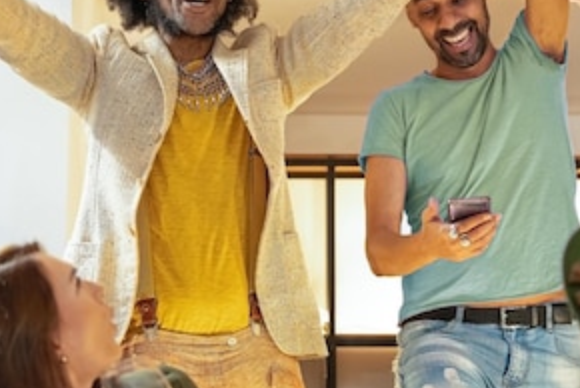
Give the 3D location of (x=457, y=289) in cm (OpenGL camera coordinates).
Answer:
(34, -19, -331)

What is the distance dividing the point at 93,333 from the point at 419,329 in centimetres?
104

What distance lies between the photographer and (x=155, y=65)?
11.1 ft

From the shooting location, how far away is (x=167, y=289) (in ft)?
10.9

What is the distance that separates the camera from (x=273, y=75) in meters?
3.40

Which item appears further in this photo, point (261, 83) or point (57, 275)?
point (261, 83)

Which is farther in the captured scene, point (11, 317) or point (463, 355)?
point (463, 355)

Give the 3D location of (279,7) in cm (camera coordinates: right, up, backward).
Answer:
(-3, 55, -480)

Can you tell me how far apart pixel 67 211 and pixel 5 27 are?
73 cm

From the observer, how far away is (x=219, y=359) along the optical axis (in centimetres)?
330

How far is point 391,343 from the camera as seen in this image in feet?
16.8

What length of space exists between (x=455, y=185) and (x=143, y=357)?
0.73 m

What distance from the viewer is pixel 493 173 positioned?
3360mm

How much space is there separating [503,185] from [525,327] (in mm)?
300

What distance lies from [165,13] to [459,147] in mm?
683

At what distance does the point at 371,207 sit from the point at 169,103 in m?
0.49

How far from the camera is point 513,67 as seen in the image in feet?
11.2

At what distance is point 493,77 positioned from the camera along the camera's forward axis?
11.2 ft

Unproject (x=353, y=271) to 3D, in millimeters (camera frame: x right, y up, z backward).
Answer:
(202, -247, -5236)

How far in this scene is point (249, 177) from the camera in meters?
3.41

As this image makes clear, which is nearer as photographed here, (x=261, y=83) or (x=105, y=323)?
(x=105, y=323)
